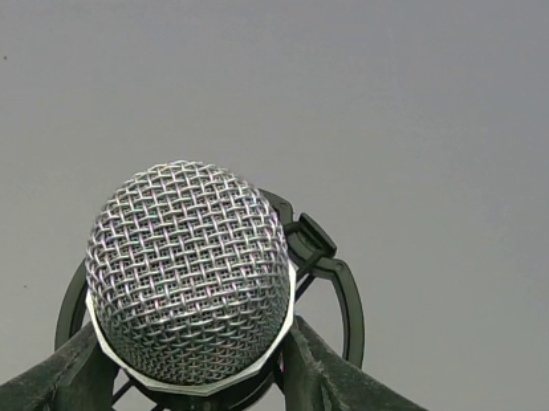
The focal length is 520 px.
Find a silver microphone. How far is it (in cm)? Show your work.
Position in the image: (190, 273)
Opposite edges: (190, 162), (190, 394)
Span in the image = 394 − 162 = 232 px
Actual span ≈ 5.3 cm
Distance = focal length × actual span / span in the image = 520 × 5.3 / 232 = 11.9 cm
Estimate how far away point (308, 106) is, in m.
0.22
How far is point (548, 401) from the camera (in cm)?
32.7
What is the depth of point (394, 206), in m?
0.25
